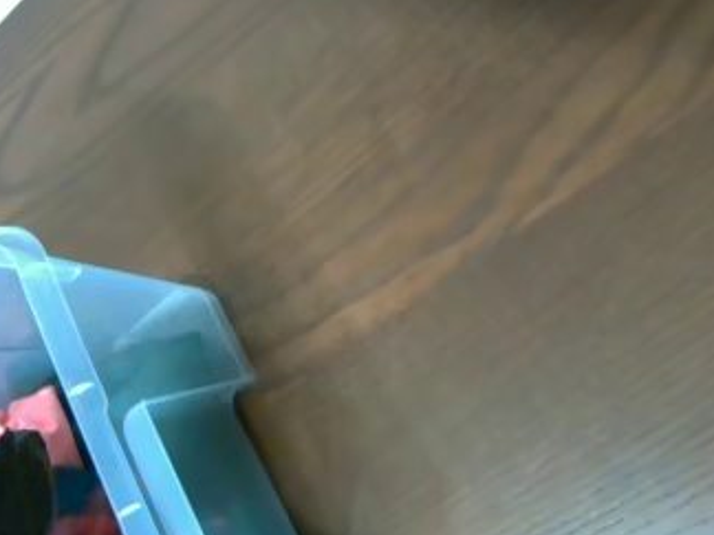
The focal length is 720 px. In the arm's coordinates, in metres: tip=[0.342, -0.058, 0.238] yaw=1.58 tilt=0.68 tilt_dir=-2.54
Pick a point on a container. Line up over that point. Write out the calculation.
Container: at (120, 353)
Where the gripper would land: (634, 376)
Error right in the picture: about -0.207 m
Error up in the picture: about 0.008 m
Picture right, in the arm's axes = (cos(yaw), sin(yaw)) = (cos(1.58), sin(1.58)) = (-0.009, 1.000)
Picture up, in the arm's axes = (-sin(yaw), cos(yaw)) = (-1.000, -0.009)
Move = error right * picture right + error up * picture up = -0.207 * (-0.009, 1.000) + 0.008 * (-1.000, -0.009) = (-0.006, -0.207) m
Target = tip + move = (0.342, -0.058) + (-0.006, -0.207) = (0.336, -0.265) m
Distance to move = sqrt((-0.006)^2 + (-0.207)^2) = 0.207 m
Lined up to begin with (within 0.02 m)? 0.207 >= 0.02, so no
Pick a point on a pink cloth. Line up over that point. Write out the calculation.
Pink cloth: at (31, 412)
Where the gripper would land: (634, 376)
Error right in the picture: about -0.302 m
Error up in the picture: about -0.027 m
Picture right, in the arm's axes = (cos(yaw), sin(yaw)) = (cos(1.58), sin(1.58)) = (-0.009, 1.000)
Picture up, in the arm's axes = (-sin(yaw), cos(yaw)) = (-1.000, -0.009)
Move = error right * picture right + error up * picture up = -0.302 * (-0.009, 1.000) + (-0.027) * (-1.000, -0.009) = (0.030, -0.302) m
Target = tip + move = (0.342, -0.058) + (0.030, -0.302) = (0.372, -0.360) m
Distance to move = sqrt(0.030^2 + (-0.302)^2) = 0.303 m
Lined up to begin with (within 0.02 m)? 0.303 >= 0.02, so no
